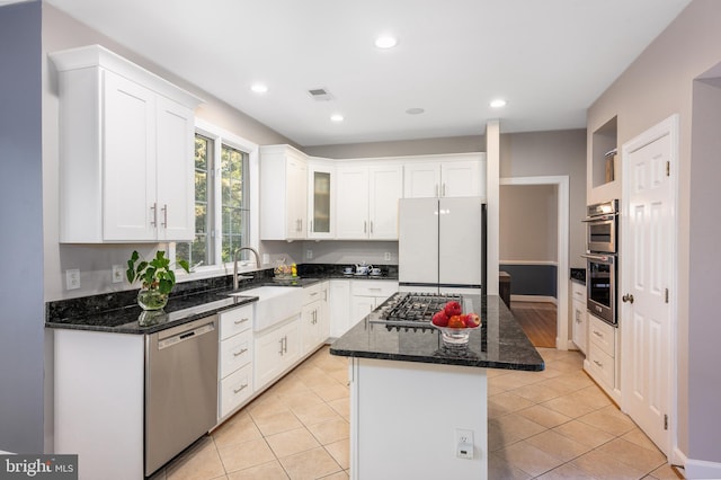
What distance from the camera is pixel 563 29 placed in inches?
92.3

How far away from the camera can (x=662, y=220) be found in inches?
93.3

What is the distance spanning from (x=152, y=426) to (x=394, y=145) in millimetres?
4126

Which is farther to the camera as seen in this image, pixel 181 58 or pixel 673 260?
pixel 181 58

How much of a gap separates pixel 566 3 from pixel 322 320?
368 cm

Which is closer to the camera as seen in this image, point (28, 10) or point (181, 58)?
point (28, 10)

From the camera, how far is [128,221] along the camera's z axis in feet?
7.30

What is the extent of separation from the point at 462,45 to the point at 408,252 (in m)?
2.25

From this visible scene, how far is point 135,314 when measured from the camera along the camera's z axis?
229cm

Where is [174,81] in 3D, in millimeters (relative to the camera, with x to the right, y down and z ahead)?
(-1484, -1260, 2963)

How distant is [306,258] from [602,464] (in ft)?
12.8

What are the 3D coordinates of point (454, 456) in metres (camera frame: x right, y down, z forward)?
(0.40, 0.93, 1.60)

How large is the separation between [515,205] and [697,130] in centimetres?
595

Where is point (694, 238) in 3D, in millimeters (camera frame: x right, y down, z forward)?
(1864, -9, 2078)

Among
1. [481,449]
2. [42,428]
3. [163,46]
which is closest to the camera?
[481,449]

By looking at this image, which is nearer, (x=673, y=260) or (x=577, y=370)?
(x=673, y=260)

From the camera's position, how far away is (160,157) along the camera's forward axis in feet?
8.03

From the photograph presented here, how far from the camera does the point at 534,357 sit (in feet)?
4.81

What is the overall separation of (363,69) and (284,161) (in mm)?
1629

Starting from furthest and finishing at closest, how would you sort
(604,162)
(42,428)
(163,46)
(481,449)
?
(604,162) > (163,46) > (42,428) > (481,449)

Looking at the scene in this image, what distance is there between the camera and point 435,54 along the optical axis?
2654mm

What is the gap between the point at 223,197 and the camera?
3.70 m

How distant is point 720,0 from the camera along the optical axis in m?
1.86
